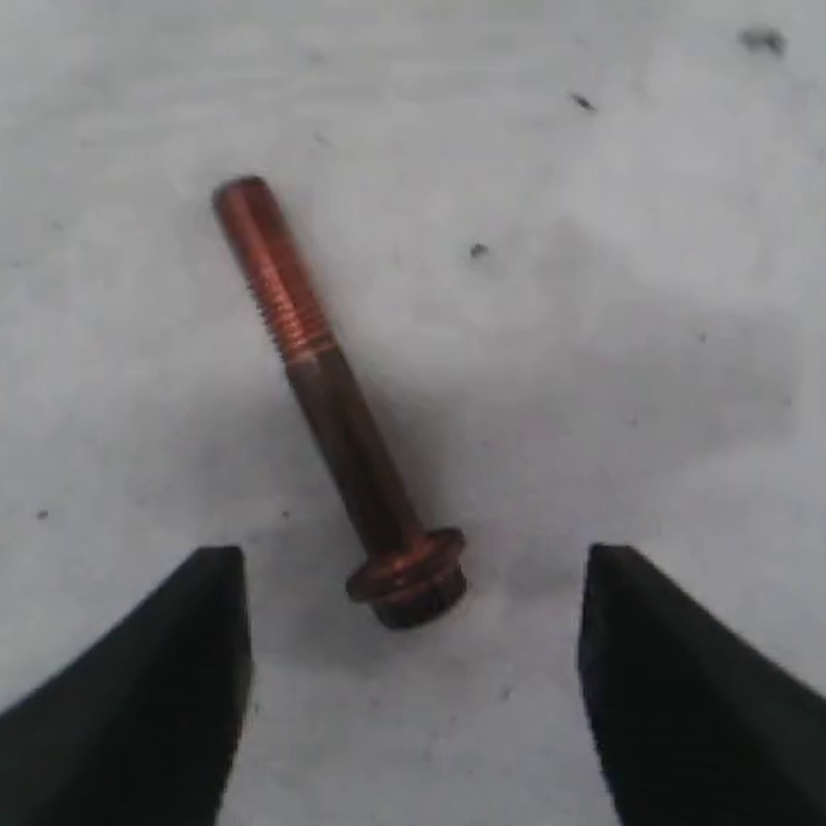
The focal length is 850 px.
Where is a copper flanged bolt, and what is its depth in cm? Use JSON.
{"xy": [412, 580], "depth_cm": 12.9}
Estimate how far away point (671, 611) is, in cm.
9.5
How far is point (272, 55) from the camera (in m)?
0.134
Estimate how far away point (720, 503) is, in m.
0.155
